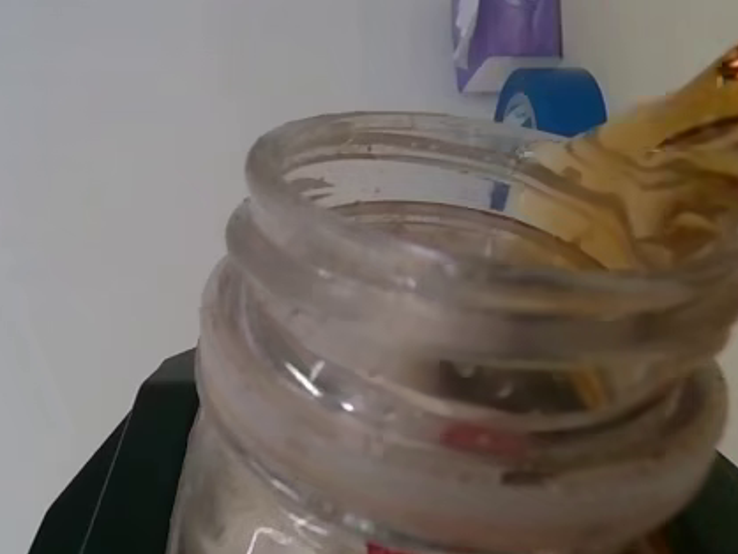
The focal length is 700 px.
- pixel x=544, y=59/pixel x=158, y=553 closer to camera: pixel x=158, y=553
- pixel x=527, y=9 distance from viewpoint (millimetres): 587
- closer one (pixel x=546, y=4, pixel x=83, y=494): pixel x=83, y=494
- direct distance pixel x=83, y=494–pixel x=158, y=553 (millimetres): 10
- pixel x=604, y=96 depth estimate (millimetres): 520
- 3D distance between pixel x=546, y=4 and pixel x=544, y=59 (millimetres): 43
- pixel x=604, y=96 to pixel x=527, y=9 straight line (millimetres): 119
